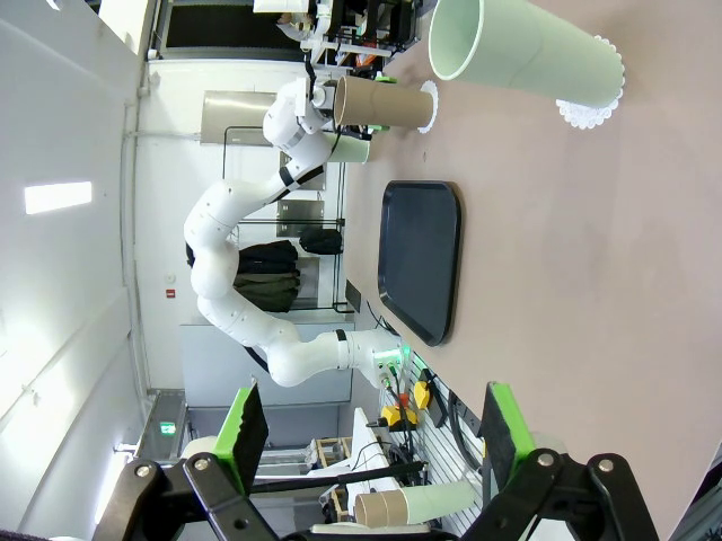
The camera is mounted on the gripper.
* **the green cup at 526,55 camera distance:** 0.242 metres
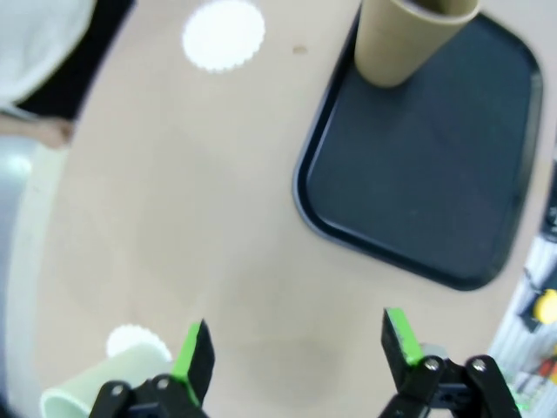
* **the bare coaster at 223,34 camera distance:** 0.327 metres
